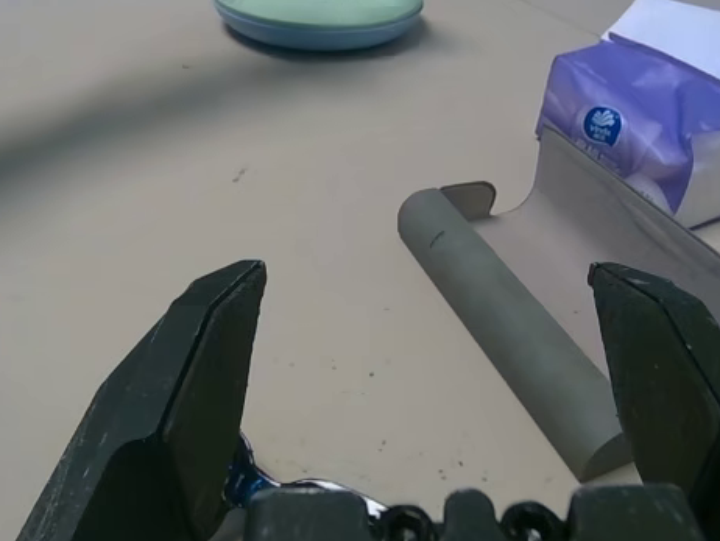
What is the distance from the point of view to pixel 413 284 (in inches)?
11.36

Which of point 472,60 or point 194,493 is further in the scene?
point 472,60

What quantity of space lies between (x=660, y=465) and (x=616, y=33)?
35.4 cm

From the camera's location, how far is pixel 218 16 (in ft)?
1.787

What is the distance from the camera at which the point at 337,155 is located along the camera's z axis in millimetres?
372

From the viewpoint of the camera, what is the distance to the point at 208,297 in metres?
0.104

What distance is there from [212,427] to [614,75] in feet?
1.109

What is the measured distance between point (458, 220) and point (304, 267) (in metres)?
0.076

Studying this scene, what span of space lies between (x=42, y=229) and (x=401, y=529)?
0.947 ft

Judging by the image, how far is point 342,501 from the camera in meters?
0.065

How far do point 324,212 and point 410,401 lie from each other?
0.412 ft

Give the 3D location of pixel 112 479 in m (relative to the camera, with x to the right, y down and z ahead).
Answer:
(-0.029, 0.025, 0.074)

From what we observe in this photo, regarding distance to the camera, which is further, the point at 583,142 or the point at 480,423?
the point at 583,142

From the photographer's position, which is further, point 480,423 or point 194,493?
point 480,423

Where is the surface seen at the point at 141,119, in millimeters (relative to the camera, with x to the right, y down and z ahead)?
(-141, -98, 390)

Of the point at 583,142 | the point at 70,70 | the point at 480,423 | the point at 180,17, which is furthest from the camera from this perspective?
the point at 180,17

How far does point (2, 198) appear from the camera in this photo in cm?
31.7

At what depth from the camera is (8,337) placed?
9.74 inches

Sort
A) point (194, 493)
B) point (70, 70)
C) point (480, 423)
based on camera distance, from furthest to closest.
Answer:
point (70, 70) > point (480, 423) > point (194, 493)

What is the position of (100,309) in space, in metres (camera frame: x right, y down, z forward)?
(-0.110, 0.016, 0.263)

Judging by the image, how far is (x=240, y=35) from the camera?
0.515 metres

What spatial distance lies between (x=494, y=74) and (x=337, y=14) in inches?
6.42

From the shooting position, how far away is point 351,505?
0.064 m
